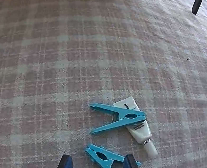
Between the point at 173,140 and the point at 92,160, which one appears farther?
the point at 173,140

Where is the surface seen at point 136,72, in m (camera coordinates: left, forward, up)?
(-0.038, 0.184, 0.014)

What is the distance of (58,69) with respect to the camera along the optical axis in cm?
16.5

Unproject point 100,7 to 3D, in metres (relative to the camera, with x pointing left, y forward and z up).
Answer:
(0.004, 0.227, 0.118)

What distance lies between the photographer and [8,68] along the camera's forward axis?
0.507 feet

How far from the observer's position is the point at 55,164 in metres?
0.123

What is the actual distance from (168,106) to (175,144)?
1.76 inches

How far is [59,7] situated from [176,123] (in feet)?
0.717

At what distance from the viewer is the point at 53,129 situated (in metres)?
0.137

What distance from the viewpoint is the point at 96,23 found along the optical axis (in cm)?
20.8

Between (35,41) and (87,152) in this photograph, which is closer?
(87,152)

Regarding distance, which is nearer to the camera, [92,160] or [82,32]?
[92,160]

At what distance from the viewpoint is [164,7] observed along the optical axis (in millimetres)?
273

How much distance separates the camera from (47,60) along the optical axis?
0.168 m

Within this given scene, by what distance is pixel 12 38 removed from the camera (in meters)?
0.173

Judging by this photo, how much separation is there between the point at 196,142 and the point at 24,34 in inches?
9.68

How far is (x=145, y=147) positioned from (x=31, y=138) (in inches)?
4.25
